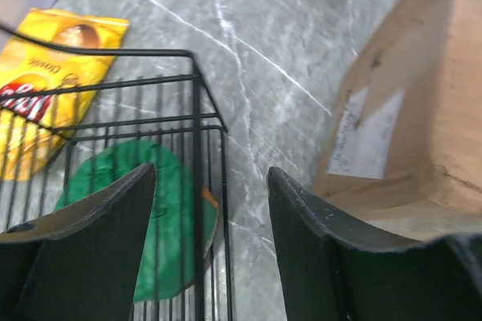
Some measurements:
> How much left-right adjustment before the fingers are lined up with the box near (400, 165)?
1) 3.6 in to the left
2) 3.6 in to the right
2
